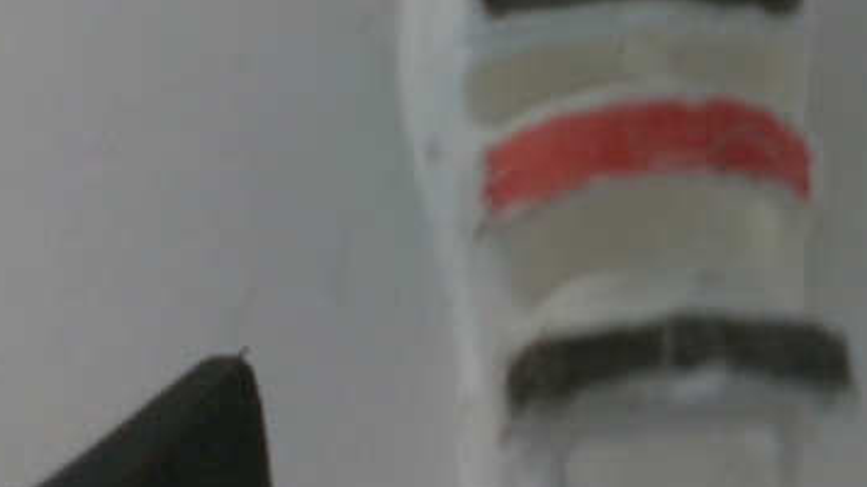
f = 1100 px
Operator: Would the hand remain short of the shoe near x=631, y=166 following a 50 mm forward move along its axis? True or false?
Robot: False.
